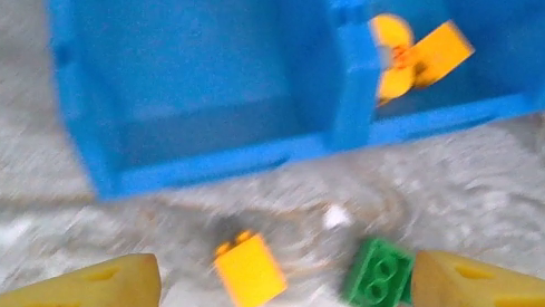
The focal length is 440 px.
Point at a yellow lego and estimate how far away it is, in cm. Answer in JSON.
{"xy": [249, 271], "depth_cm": 27.3}
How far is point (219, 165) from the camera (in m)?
0.260
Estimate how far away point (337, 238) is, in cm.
31.9
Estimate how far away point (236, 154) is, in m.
0.263
